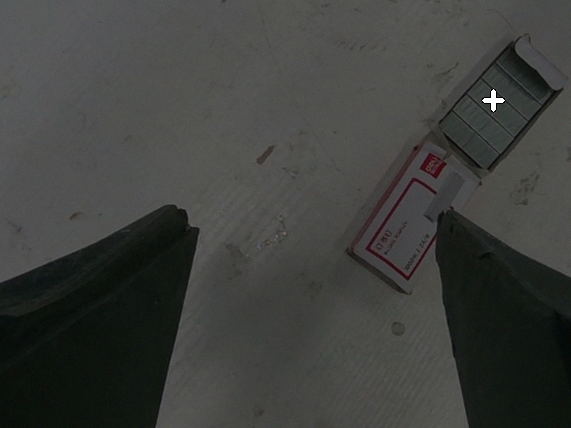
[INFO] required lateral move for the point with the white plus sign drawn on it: Right
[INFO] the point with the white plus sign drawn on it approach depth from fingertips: 4.7in
